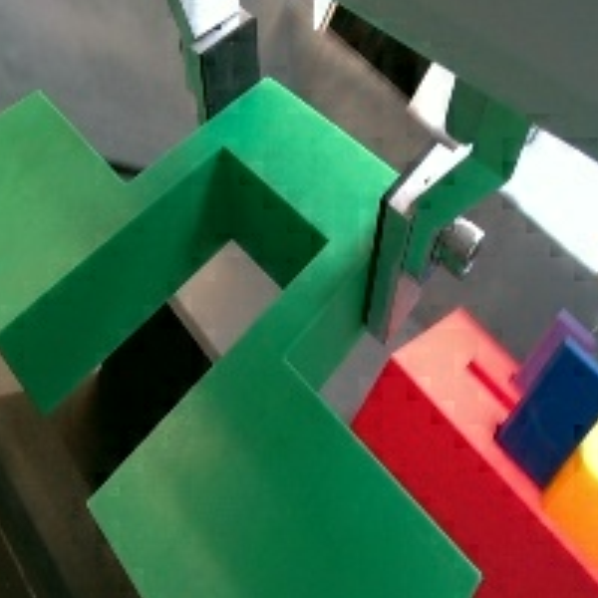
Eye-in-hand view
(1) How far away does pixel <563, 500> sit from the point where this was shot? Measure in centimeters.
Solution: It's roughly 23.7cm from the lens.
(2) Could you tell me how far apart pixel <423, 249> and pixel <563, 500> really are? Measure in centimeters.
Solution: roughly 18.3cm
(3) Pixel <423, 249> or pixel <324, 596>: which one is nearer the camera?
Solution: Pixel <324, 596> is closer to the camera.
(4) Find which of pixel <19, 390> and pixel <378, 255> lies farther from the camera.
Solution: Pixel <19, 390> is farther.
